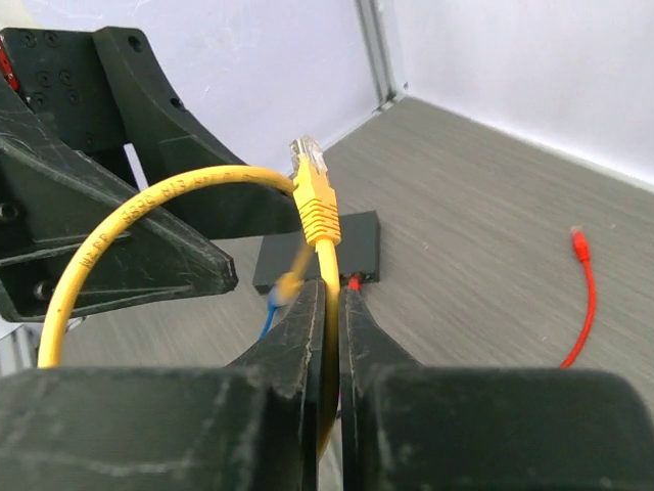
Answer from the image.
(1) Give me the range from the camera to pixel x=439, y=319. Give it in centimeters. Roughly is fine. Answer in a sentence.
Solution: From the lens, pixel x=439, y=319 is about 48 cm away.
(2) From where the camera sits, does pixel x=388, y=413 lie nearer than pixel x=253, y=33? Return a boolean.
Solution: True
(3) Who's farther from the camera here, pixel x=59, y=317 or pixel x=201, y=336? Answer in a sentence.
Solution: Depth comparison of pixel x=59, y=317 and pixel x=201, y=336: the farther is pixel x=201, y=336.
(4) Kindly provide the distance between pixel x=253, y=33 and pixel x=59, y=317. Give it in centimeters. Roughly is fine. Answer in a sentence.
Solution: The real-world distance between pixel x=253, y=33 and pixel x=59, y=317 is approximately 63 cm.
